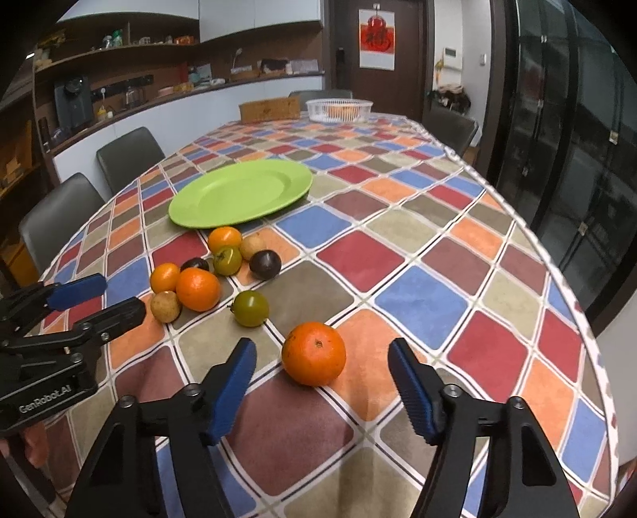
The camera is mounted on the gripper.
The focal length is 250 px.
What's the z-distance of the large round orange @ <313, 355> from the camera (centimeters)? 13.7cm.
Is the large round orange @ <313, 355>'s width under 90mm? Yes.
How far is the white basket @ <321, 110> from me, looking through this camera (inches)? 30.1in.
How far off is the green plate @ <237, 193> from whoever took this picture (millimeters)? 347mm.
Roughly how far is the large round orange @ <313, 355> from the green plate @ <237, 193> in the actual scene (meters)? 0.298m.
